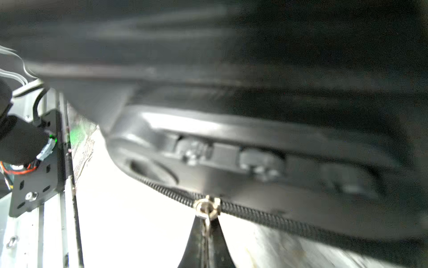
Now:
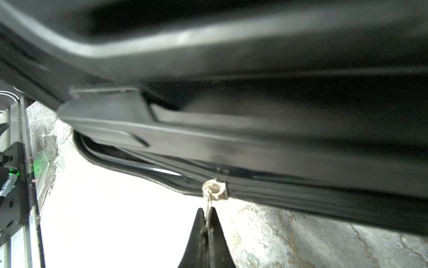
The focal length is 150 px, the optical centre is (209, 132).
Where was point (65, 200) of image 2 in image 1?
[103, 175]
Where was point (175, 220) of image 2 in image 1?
[226, 217]
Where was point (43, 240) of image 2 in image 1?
[78, 211]
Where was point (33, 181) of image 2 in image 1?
[70, 150]
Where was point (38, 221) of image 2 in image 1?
[74, 192]
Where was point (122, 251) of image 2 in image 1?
[166, 238]
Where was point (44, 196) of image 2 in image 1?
[81, 168]
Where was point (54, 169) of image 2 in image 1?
[92, 143]
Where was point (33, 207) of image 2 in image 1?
[69, 176]
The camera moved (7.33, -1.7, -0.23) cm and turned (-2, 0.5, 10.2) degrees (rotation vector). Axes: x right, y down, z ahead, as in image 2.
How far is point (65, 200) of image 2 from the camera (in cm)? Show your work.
In image 1: (103, 175)
Lens distortion: small, but non-square pixels can throw off triangulation
Depth by eye ≈ 23.4 cm
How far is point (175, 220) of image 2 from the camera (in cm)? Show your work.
In image 1: (226, 217)
Lens distortion: small, but non-square pixels can throw off triangulation
Depth by eye ≈ 17.9 cm
